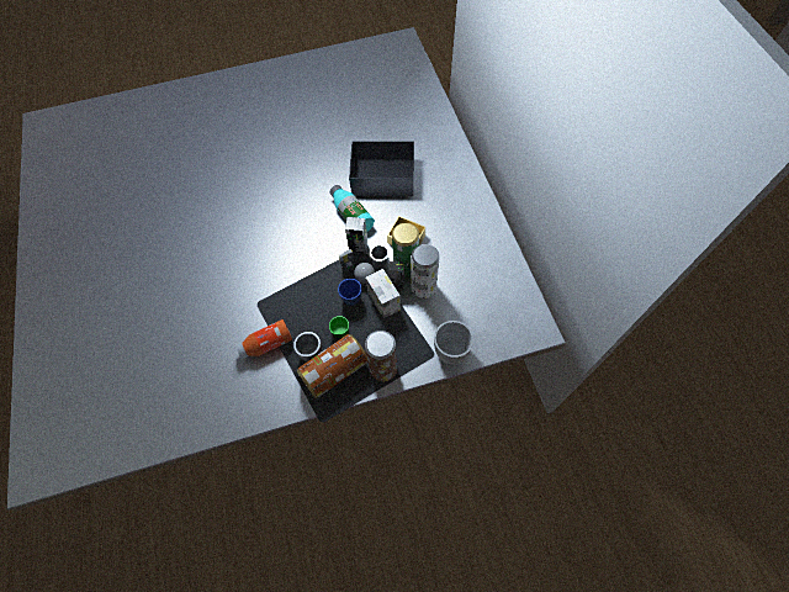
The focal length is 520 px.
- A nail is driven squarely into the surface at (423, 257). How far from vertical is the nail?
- about 1 degree
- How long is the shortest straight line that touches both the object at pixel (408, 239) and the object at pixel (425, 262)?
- about 0.3 inches
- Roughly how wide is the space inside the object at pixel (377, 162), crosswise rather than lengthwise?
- about 4.1 inches
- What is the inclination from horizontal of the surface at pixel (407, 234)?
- about 1 degree
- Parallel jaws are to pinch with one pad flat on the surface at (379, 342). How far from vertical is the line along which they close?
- about 0 degrees
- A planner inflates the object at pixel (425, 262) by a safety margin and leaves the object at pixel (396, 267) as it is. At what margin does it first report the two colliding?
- about 0.6 inches
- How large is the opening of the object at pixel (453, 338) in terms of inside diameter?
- about 2.6 inches
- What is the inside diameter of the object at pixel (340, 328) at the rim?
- about 1.4 inches
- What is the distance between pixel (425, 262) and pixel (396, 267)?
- about 3.4 inches
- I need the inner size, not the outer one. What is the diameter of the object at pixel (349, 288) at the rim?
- about 1.7 inches
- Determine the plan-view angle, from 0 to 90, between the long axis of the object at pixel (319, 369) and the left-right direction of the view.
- about 37 degrees
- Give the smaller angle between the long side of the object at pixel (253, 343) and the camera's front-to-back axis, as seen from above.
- about 66 degrees
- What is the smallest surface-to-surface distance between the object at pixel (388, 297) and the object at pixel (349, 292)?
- about 0.5 inches
